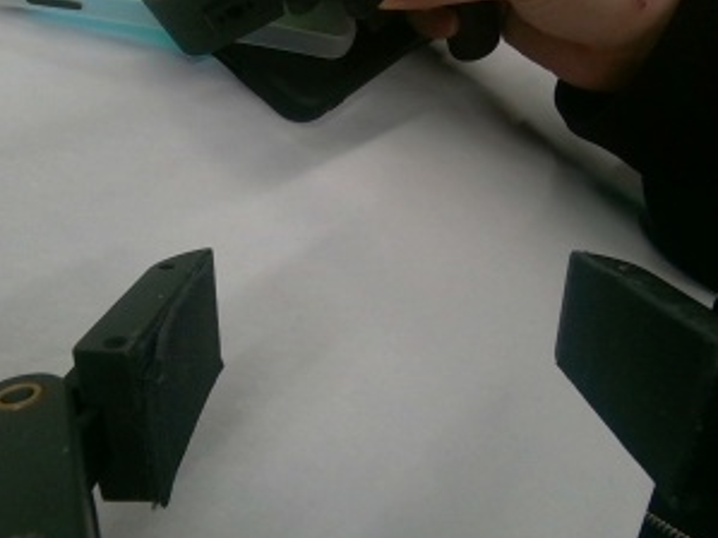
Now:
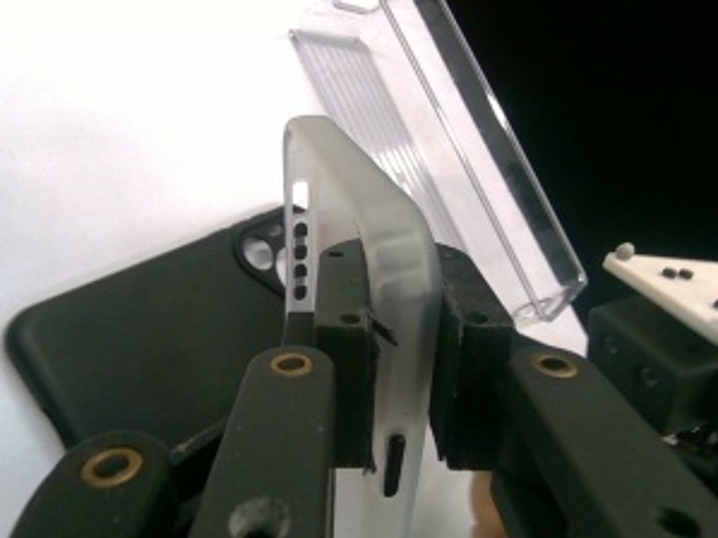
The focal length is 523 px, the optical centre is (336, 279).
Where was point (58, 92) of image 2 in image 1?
out of view
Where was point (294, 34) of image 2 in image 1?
out of view
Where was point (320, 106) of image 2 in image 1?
out of view
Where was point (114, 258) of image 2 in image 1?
out of view
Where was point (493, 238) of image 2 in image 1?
out of view
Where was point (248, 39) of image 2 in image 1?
out of view
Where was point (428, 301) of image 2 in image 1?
moved
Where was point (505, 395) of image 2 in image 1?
on the gripper
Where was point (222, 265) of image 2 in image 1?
out of view
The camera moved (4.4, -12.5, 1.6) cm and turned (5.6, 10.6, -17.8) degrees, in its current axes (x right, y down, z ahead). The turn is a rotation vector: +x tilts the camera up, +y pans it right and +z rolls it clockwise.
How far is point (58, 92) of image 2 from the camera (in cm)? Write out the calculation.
Same point in image 1: out of view, so can't triangulate
Depth by eye ≈ 22.6 cm
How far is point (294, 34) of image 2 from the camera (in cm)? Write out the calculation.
Same point in image 1: out of view, so can't triangulate
Depth by eye ≈ 36.3 cm
